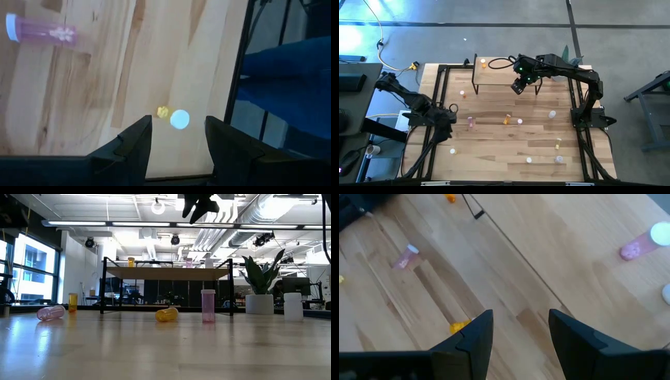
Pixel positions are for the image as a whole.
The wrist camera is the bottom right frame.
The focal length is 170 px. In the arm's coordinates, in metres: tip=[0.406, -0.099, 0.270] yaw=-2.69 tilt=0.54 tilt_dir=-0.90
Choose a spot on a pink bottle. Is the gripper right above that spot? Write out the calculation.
Pink bottle: at (644, 243)
Spot straight below the gripper: (528, 316)
Gap right in the image ≈ 0.133 m
Gap up in the image ≈ 0.081 m
Image right, in the arm's axes = (cos(yaw), sin(yaw)) = (cos(-2.69), sin(-2.69)) = (-0.900, -0.436)
Image up, in the arm's axes = (-sin(yaw), cos(yaw)) = (0.436, -0.900)
Move = gap right × image right + gap up × image up = 0.133 × (-0.900, -0.436) + 0.081 × (0.436, -0.900) = (-0.084, -0.131) m
Goal = tip + move = (0.406, -0.099) + (-0.084, -0.131) = (0.322, -0.230) m
Length of the move = √((-0.084)² + (-0.131)²) = 0.156 m
Lined up (within 0.02 m)? 0.156 ≥ 0.02, so no
